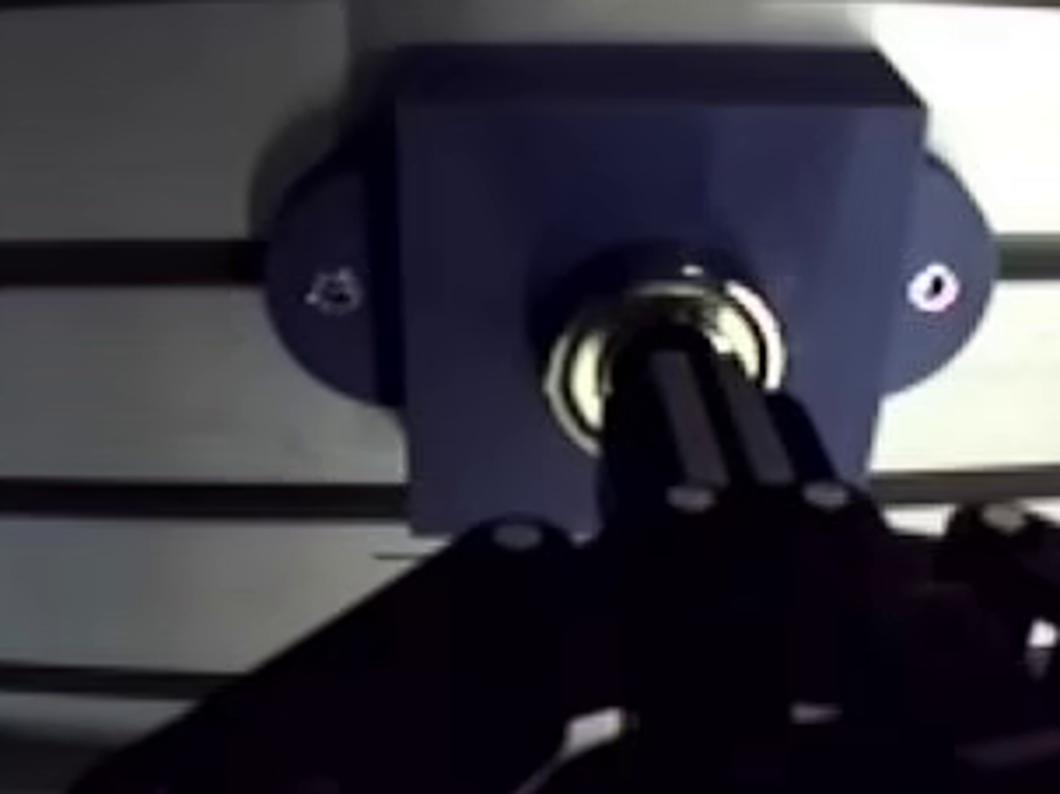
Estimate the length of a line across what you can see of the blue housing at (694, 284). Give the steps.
Physical size ≈ 11.9 cm
Opposite edges: (264, 296), (998, 276)
Apparent size = √((998 - 264)² + (296 - 276)²) = 734 px
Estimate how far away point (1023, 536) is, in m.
0.126
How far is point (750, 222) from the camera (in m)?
0.187
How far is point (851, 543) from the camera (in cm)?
12.7
